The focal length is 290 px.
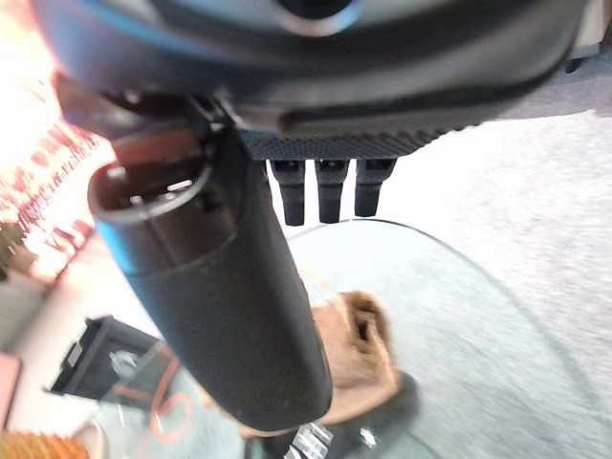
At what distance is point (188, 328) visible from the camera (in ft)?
0.210

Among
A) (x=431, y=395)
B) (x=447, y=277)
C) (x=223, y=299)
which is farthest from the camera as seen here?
(x=447, y=277)

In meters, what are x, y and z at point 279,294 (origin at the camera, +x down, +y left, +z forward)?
(0.013, 0.006, 0.068)

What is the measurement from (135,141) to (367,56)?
1.62 inches

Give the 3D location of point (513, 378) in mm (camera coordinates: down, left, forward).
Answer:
(89, -134, 181)

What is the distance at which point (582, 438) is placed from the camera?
14.1cm

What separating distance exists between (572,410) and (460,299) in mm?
106

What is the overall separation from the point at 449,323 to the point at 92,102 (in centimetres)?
26.0

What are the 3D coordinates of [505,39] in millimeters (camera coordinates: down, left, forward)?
(-28, -29, 40)

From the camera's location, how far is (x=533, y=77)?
46 mm

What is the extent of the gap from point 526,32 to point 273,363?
0.269 feet

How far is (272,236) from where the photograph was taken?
0.064 metres

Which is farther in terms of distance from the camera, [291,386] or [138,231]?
[291,386]

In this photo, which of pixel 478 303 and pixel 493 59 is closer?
pixel 493 59

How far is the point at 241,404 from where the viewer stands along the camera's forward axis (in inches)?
3.17

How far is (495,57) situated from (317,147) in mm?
44

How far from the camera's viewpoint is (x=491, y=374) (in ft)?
0.618

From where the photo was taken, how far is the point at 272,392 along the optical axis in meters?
0.080

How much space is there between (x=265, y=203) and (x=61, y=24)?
0.041 metres

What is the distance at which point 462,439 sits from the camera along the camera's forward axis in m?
0.172

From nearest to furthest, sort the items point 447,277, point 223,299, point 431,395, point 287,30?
point 287,30 < point 223,299 < point 431,395 < point 447,277

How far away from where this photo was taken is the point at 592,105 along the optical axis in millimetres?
641

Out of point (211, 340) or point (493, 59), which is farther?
point (211, 340)
